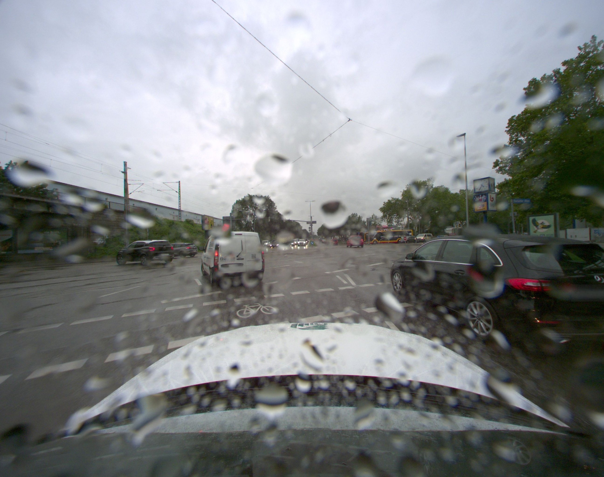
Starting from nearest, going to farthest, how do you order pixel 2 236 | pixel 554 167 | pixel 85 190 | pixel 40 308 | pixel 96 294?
pixel 40 308
pixel 96 294
pixel 554 167
pixel 2 236
pixel 85 190

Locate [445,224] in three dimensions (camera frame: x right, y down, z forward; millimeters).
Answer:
(43467, -3871, 70699)

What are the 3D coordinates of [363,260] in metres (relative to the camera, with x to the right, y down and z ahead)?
(3.54, 1.40, 13.94)

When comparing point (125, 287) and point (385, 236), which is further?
point (385, 236)

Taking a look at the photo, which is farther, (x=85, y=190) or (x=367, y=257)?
(x=85, y=190)

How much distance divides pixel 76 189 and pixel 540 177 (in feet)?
269

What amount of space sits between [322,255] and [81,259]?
28.7 m

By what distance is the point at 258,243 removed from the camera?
7428 millimetres

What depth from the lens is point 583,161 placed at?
19.2 metres

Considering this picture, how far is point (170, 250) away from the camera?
1496cm

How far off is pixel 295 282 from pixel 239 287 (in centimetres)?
182

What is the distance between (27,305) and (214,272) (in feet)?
15.0

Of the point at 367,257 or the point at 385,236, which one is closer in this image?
the point at 367,257

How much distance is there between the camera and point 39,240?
24.7 metres

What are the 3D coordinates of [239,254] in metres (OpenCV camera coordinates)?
(-2.08, 0.53, 7.07)

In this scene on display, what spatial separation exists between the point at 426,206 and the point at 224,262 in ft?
206

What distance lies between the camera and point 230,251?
22.9ft

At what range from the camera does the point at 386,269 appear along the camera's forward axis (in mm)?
10183

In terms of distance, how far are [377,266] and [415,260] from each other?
5995mm

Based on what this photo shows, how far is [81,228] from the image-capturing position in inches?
1061

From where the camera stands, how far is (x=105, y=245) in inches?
1157

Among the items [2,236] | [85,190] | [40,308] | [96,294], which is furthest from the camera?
[85,190]

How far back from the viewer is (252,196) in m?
55.6
